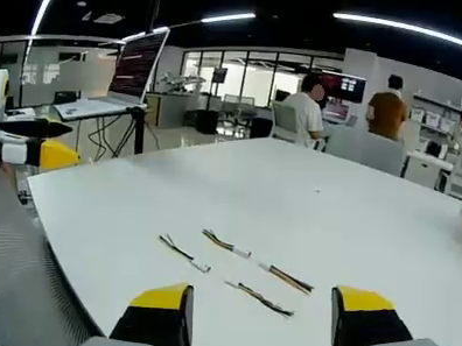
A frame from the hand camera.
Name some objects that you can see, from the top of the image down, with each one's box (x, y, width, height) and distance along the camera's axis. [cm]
1. laptop: [55, 29, 114, 91]; 69.1 cm
2. computer monitor: [108, 30, 61, 74]; 68.9 cm
3. computer monitor: [320, 71, 45, 33]; 305.2 cm
4. computer monitor: [322, 101, 29, 22]; 317.4 cm
5. white office chair: [272, 103, 27, 40]; 257.1 cm
6. white office chair: [326, 126, 79, 51]; 120.8 cm
7. white office chair: [404, 156, 37, 33]; 239.7 cm

